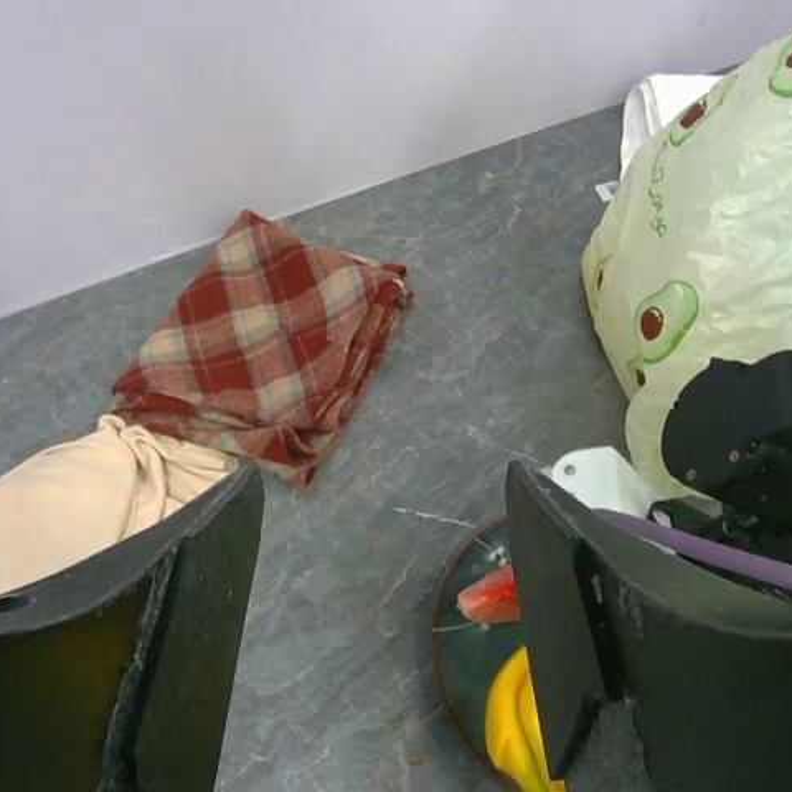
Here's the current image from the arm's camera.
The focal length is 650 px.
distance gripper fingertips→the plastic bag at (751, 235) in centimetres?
approx. 33.0 cm
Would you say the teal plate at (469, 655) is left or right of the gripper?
right
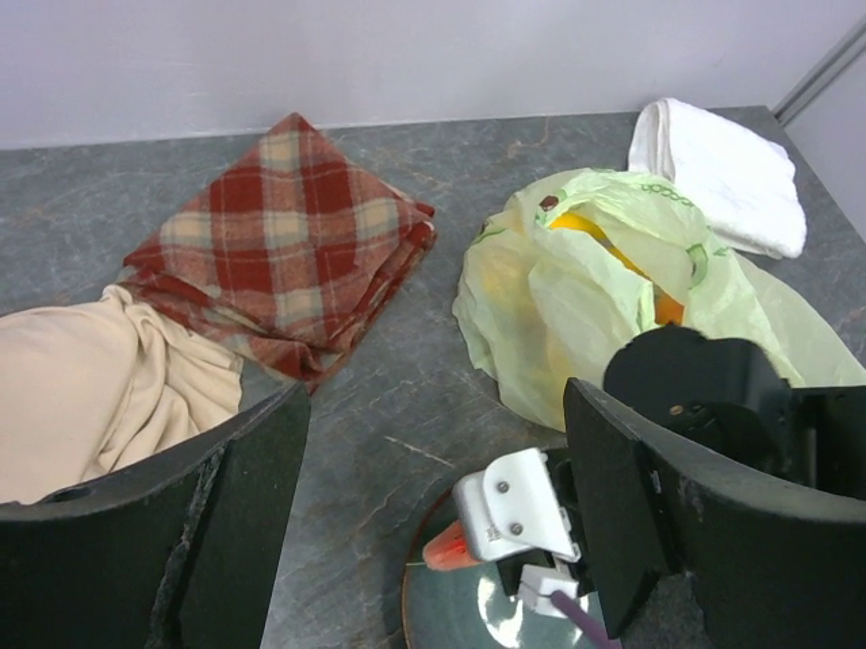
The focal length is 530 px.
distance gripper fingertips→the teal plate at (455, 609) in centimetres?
approx. 34.0 cm
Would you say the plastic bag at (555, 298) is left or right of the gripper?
right
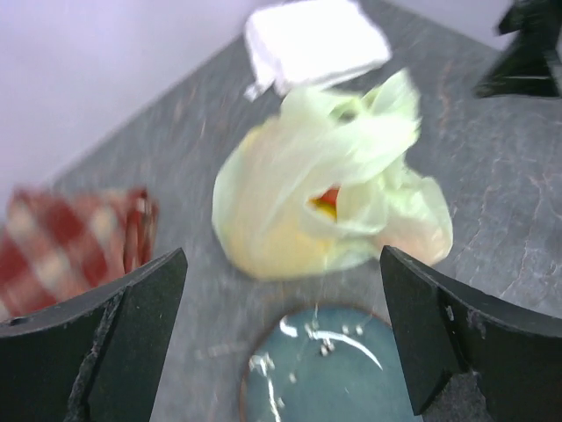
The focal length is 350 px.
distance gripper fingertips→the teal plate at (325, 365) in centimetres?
approx. 31.4 cm
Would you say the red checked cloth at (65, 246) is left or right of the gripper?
left
